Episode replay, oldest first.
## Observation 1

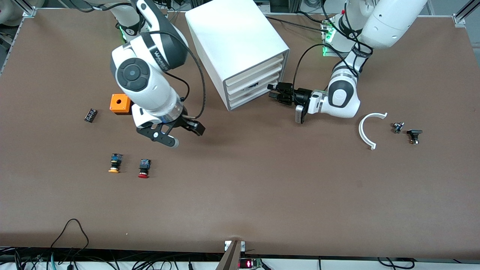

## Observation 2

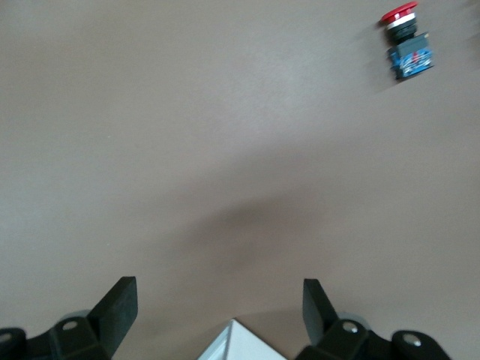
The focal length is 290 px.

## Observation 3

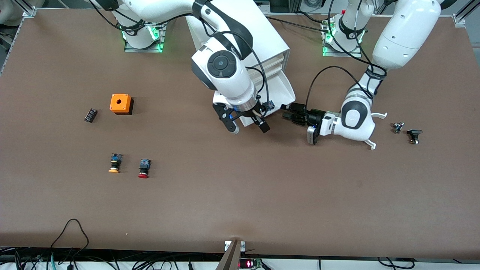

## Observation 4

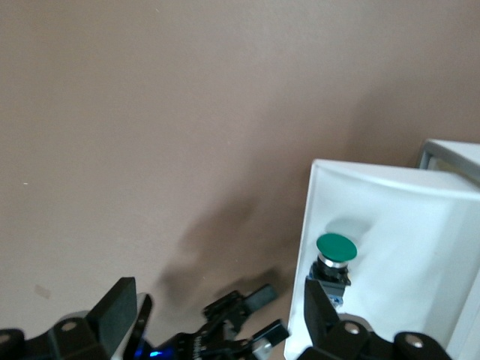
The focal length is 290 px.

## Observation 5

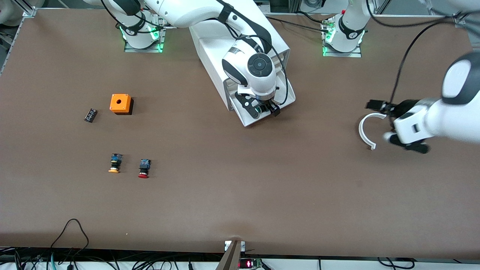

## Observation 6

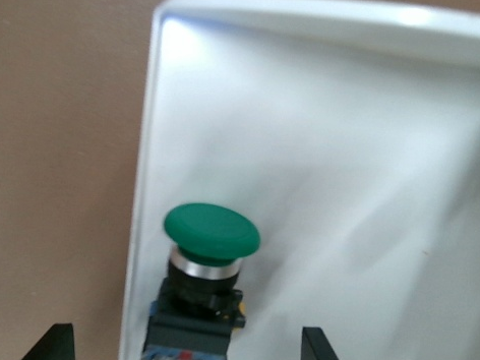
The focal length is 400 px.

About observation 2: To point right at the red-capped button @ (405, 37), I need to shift 8.1 inches right and 8.1 inches up.
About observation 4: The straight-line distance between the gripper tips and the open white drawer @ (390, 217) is 7.2 inches.
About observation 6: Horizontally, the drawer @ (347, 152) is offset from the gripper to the right.
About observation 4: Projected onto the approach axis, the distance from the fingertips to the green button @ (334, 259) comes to 4.1 inches.
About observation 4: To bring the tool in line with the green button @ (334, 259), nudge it right.
